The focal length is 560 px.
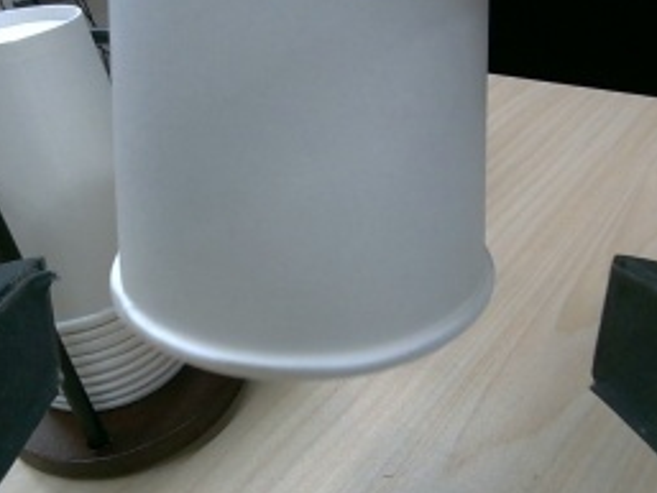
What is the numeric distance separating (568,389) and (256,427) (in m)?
0.115

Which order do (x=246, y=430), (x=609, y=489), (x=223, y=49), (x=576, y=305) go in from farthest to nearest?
(x=576, y=305) → (x=246, y=430) → (x=609, y=489) → (x=223, y=49)

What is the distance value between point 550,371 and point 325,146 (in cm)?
18.4

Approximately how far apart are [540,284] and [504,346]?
0.147ft

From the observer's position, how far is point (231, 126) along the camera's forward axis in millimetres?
65

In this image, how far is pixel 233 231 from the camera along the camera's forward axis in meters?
0.070

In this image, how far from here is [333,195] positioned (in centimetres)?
6.9

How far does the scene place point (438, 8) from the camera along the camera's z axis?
6.7 cm

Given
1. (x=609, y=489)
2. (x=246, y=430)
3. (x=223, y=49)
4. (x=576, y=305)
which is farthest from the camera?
(x=576, y=305)

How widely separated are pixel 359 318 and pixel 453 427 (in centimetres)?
14.1

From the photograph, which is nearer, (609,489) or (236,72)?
(236,72)

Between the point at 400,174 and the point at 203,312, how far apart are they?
3.2cm

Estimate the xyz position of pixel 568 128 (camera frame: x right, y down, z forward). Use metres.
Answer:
(0.164, -0.081, 0.393)

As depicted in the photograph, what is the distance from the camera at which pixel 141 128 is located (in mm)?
70

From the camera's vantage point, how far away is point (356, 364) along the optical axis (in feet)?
0.254

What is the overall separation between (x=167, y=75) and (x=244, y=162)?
14 mm

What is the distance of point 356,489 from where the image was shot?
0.598 ft

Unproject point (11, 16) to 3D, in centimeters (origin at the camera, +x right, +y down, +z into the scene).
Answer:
(-10.1, -7.3, 16.5)

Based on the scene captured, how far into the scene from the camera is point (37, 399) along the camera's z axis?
86mm

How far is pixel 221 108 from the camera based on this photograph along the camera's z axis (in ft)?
0.211

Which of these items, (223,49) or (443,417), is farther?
(443,417)

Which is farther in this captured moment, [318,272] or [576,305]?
[576,305]

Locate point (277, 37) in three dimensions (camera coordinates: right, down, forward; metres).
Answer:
(-0.006, -0.023, 0.061)
